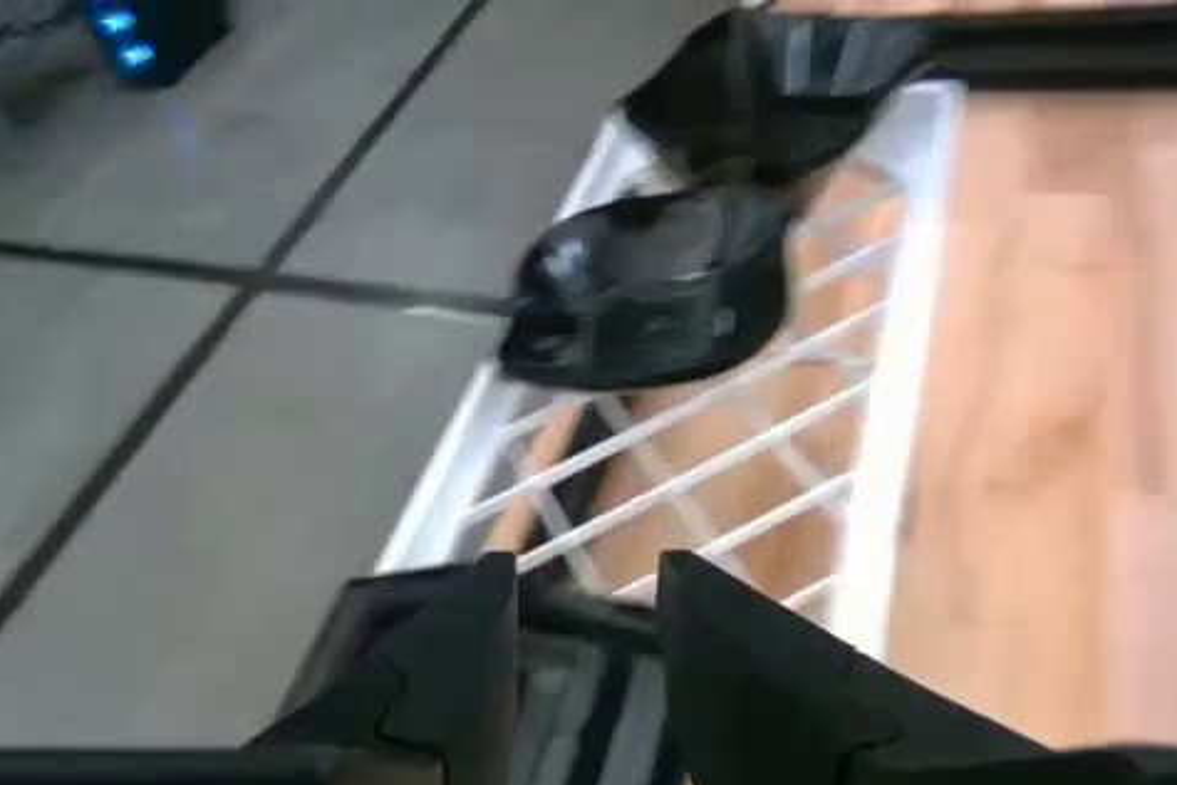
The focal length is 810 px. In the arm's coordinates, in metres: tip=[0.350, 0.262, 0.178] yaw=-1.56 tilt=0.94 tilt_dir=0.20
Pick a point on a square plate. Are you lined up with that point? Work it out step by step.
Square plate: at (576, 746)
Spot straight below the gripper: (664, 743)
Error right in the picture ≈ -0.021 m
Error up in the picture ≈ 0.000 m
Picture right, in the arm's axes = (cos(yaw), sin(yaw)) = (cos(-1.56), sin(-1.56)) = (0.011, -1.000)
Picture up, in the arm's axes = (-sin(yaw), cos(yaw)) = (1.000, 0.011)
Move = error right × picture right + error up × picture up = -0.021 × (0.011, -1.000) + 0.000 × (1.000, 0.011) = (0.000, 0.021) m
New position = tip + move = (0.350, 0.262) + (0.000, 0.021) = (0.350, 0.283) m
Distance to move = √(0.000² + 0.021²) = 0.021 m
Lined up (within 0.02 m)? 0.021 ≥ 0.02, so no
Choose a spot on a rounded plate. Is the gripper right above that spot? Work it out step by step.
Rounded plate: at (650, 286)
Spot straight below the gripper: (664, 743)
Error right in the picture ≈ 0.010 m
Error up in the picture ≈ 0.144 m
Picture right, in the arm's axes = (cos(yaw), sin(yaw)) = (cos(-1.56), sin(-1.56)) = (0.011, -1.000)
Picture up, in the arm's axes = (-sin(yaw), cos(yaw)) = (1.000, 0.011)
Move = error right × picture right + error up × picture up = 0.010 × (0.011, -1.000) + 0.144 × (1.000, 0.011) = (0.144, -0.008) m
New position = tip + move = (0.350, 0.262) + (0.144, -0.008) = (0.494, 0.254) m
Distance to move = √(0.144² + (-0.008)²) = 0.144 m
Lined up (within 0.02 m)? 0.144 ≥ 0.02, so no
